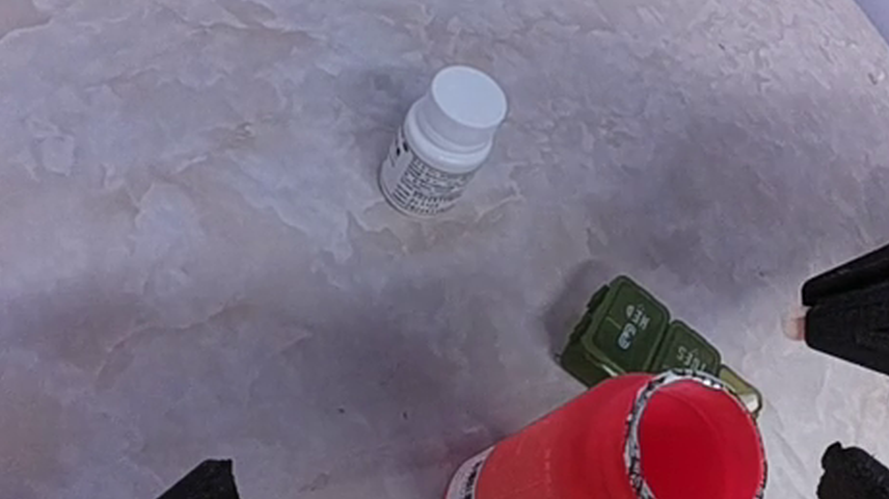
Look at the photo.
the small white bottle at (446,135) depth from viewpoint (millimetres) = 235
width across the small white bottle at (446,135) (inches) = 1.3
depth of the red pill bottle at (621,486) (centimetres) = 13.2
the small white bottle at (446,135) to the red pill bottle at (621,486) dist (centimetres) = 13.8
